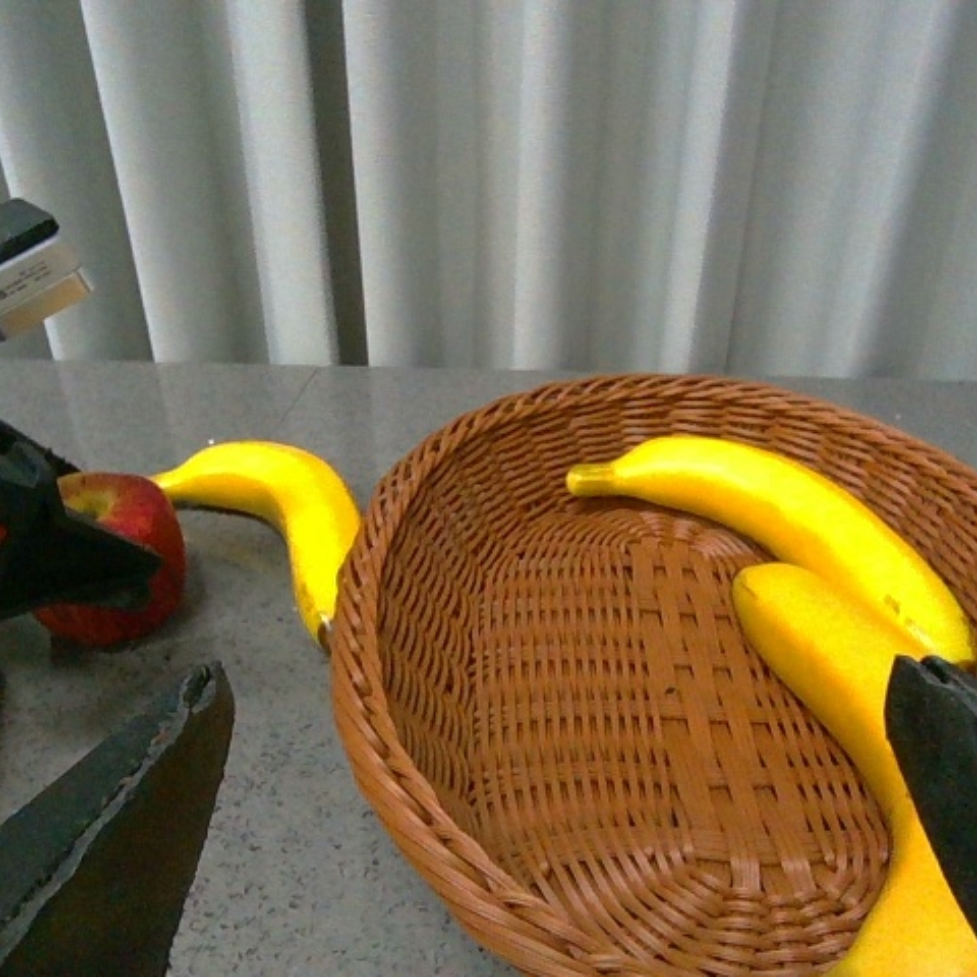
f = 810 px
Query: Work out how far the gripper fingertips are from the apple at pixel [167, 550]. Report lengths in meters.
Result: Distance is 0.284 meters.
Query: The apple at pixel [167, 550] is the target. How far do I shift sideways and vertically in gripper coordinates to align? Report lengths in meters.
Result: It's 0.139 meters to the left and 0.125 meters down in the gripper's frame.
